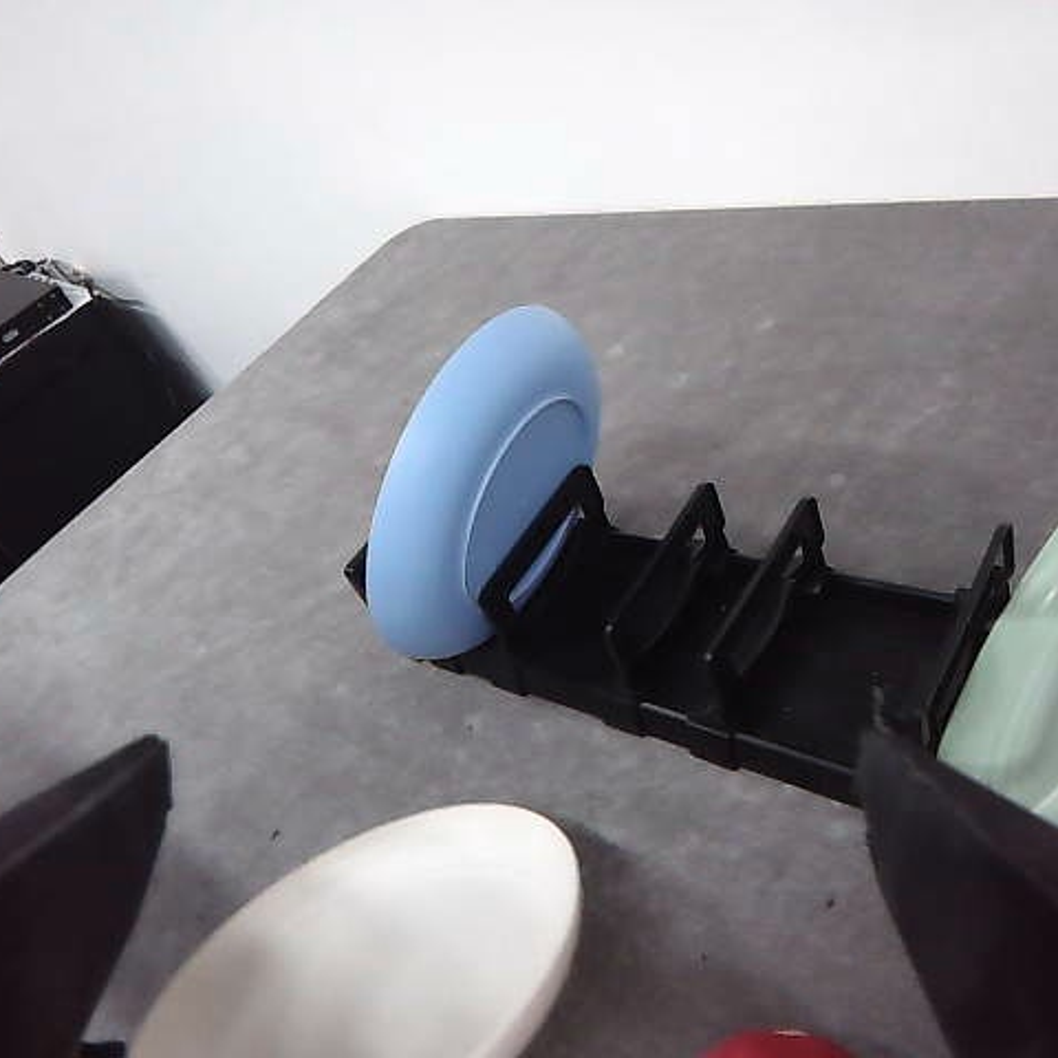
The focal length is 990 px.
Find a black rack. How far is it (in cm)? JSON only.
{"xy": [757, 662], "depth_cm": 47.8}
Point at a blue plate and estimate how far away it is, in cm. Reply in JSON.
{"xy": [503, 424], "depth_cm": 46.8}
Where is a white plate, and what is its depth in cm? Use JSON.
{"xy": [419, 942], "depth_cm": 42.9}
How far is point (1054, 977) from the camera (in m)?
0.085
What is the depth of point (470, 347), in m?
0.465
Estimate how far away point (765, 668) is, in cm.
49.1
